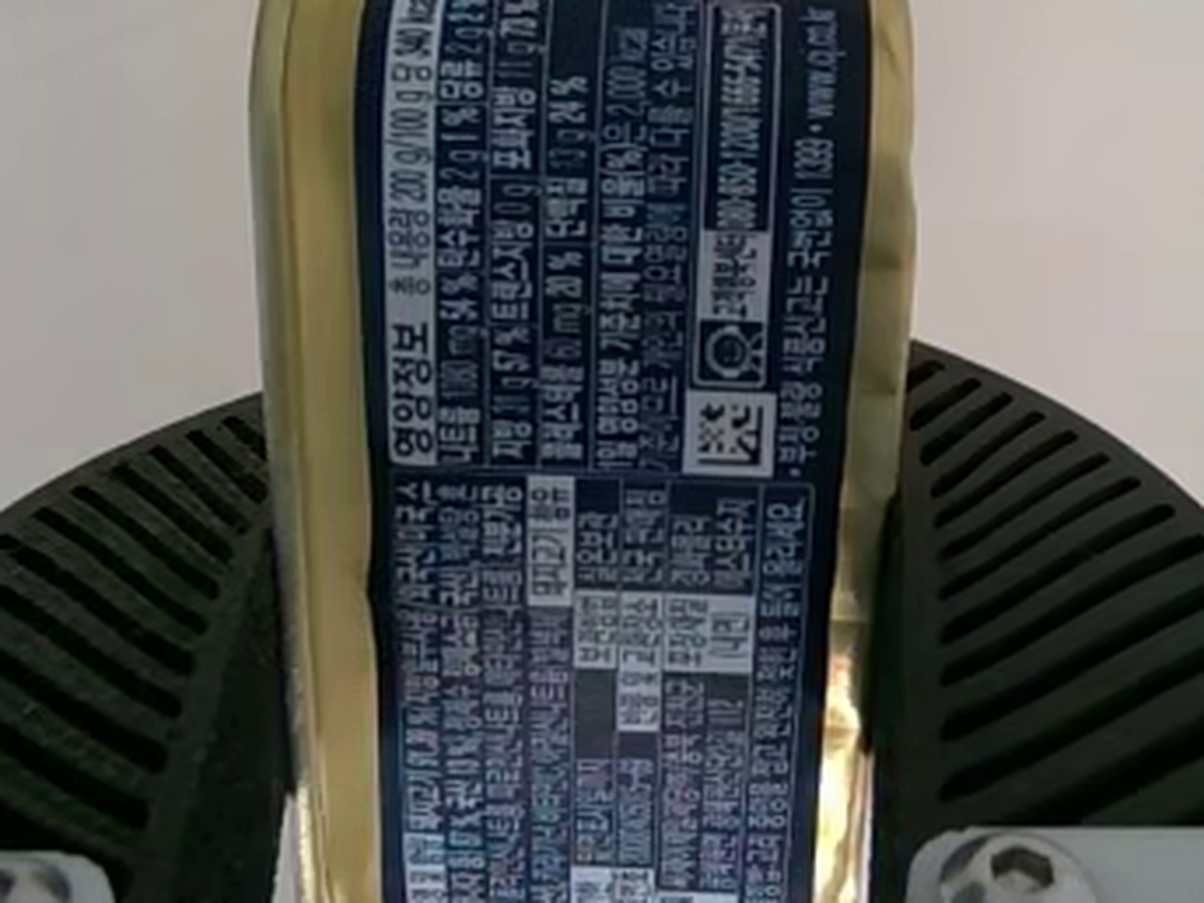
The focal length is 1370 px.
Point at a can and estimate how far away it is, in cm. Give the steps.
Pixel: (586, 208)
Opposite edges: (271, 441), (897, 441)
Size in the image = 897 - 271 = 626 px
True size ≈ 4.8 cm
Distance from the camera = focal length × true size / size in the image = 1370 × 4.8 / 626 = 10.5 cm
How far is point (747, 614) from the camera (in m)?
0.11
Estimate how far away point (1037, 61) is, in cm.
27.6
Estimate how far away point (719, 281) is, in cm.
10.2
